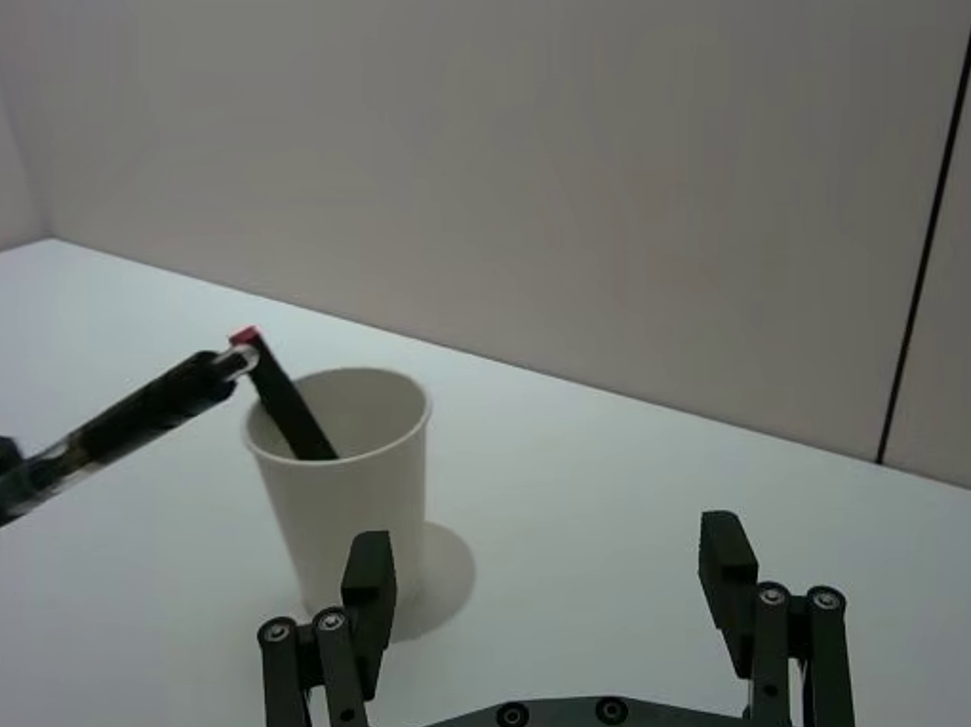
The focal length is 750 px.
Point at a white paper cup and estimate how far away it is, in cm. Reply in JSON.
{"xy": [370, 410], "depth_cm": 39.7}
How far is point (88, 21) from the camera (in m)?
0.727
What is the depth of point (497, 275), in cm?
60.3
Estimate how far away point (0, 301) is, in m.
0.758
